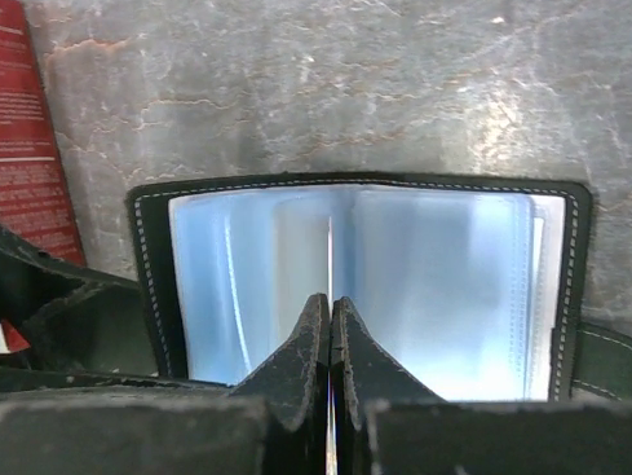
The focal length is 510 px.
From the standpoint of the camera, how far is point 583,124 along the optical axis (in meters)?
0.141

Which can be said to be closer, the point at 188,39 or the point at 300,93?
the point at 300,93

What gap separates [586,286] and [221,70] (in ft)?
0.542

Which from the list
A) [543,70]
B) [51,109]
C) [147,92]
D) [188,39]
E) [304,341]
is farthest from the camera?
[51,109]

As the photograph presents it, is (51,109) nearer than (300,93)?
No

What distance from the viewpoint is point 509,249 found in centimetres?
15.7

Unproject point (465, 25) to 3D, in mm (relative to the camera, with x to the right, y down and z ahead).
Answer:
(47, -66, 156)

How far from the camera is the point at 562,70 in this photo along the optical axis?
0.466ft

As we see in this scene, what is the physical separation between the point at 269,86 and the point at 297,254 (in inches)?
2.82

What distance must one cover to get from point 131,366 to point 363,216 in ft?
0.393

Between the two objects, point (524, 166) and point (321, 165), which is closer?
point (524, 166)

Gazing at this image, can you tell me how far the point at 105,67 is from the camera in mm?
268

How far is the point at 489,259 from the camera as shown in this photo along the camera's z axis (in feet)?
0.527

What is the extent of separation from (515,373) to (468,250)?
0.144 feet

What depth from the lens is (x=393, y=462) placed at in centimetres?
3.2

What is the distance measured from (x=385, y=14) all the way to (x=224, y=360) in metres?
0.138

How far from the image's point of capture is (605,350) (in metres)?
0.146

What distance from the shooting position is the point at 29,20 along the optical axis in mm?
303

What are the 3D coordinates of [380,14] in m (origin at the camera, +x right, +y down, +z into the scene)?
(0.022, -0.075, 0.172)

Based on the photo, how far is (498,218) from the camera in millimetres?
157

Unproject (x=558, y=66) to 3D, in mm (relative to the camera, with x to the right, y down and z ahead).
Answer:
(70, -49, 142)

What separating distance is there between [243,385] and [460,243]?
0.100 m

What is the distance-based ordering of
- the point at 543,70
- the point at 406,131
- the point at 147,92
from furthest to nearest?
the point at 147,92, the point at 406,131, the point at 543,70
